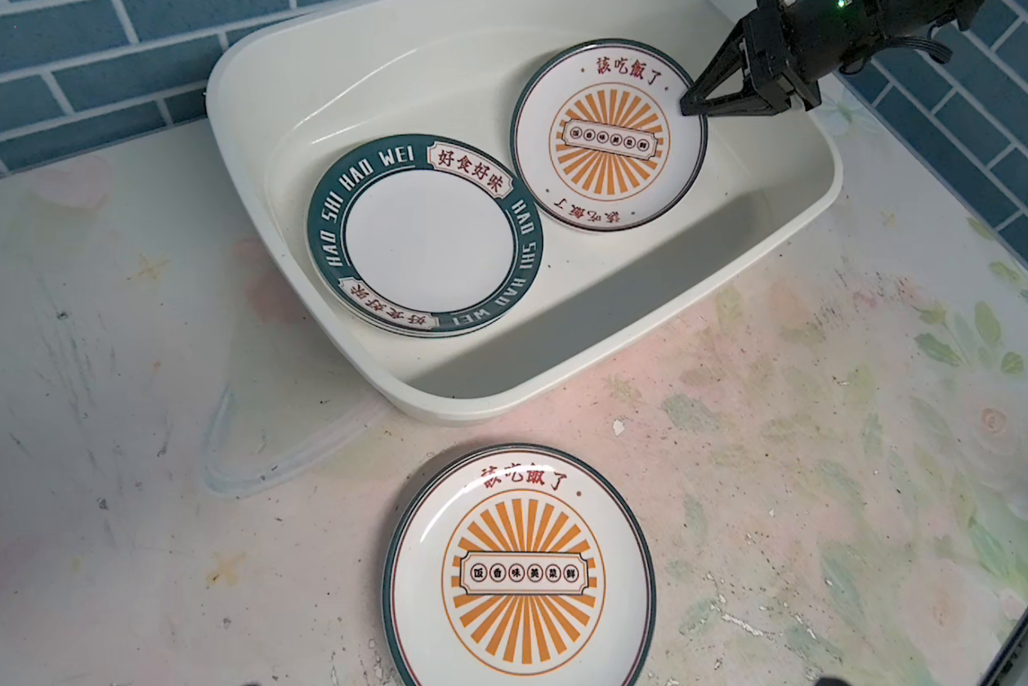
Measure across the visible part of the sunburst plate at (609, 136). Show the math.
True span ≈ 16.9 cm
Opposite edges: (573, 48), (640, 223)
Span in pixels = √((640 - 573)² + (223 - 48)²) = 187 px
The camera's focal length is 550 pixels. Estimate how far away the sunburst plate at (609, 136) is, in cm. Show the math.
Distance from the camera = focal length × true span / span in pixels = 550 × 16.9 / 187 = 49.7 cm
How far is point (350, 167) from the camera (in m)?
0.436
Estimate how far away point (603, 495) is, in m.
0.403
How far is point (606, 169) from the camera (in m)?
0.510
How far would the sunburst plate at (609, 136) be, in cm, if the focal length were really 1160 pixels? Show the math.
Distance from the camera = focal length × true span / span in pixels = 1160 × 16.9 / 187 = 104.8 cm
